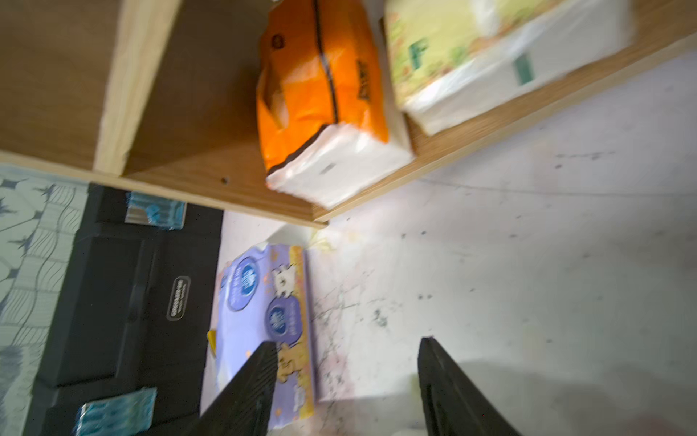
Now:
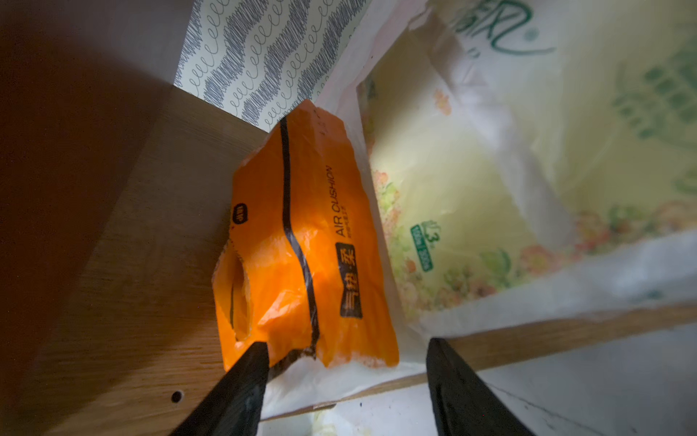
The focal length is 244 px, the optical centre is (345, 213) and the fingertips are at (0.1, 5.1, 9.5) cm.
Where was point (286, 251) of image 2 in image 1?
[317, 69]
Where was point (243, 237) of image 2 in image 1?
[281, 59]
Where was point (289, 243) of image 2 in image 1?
[320, 61]
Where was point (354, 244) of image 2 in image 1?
[367, 65]
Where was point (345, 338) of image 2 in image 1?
[359, 113]
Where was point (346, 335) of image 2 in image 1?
[360, 112]
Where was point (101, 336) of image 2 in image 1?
[170, 124]
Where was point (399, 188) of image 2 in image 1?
[405, 22]
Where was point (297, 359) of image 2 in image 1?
[326, 127]
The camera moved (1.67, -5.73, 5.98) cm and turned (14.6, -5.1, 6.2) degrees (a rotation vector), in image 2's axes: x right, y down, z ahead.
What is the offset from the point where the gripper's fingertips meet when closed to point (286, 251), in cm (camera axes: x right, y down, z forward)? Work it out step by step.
Same point in image 1: (317, 69)
Lens distortion: small, but non-square pixels can throw off triangulation
Depth by eye ≈ 10.7 cm
Right of the camera = (x - centre x) × depth / focal length = (286 - 345) × 10.7 / 244 = -2.6 cm
Down from the camera = (y - centre y) × depth / focal length = (251 - 213) × 10.7 / 244 = 1.7 cm
From the fingertips = (right, down, depth) - fingertips = (-2.6, 1.7, 10.7) - (0.1, 5.1, 9.5) = (-2.7, -3.4, 1.2) cm
Between the fingers? no
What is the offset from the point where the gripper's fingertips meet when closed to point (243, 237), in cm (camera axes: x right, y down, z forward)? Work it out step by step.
Same point in image 1: (281, 59)
Lens distortion: small, but non-square pixels can throw off triangulation
Depth by eye ≈ 12.0 cm
Right of the camera = (x - centre x) × depth / focal length = (243 - 345) × 12.0 / 244 = -5.0 cm
Down from the camera = (y - centre y) × depth / focal length = (237 - 213) × 12.0 / 244 = 1.2 cm
From the fingertips = (right, down, depth) - fingertips = (-5.0, 1.2, 12.0) - (0.1, 5.1, 9.5) = (-5.1, -3.9, 2.5) cm
Between the fingers? no
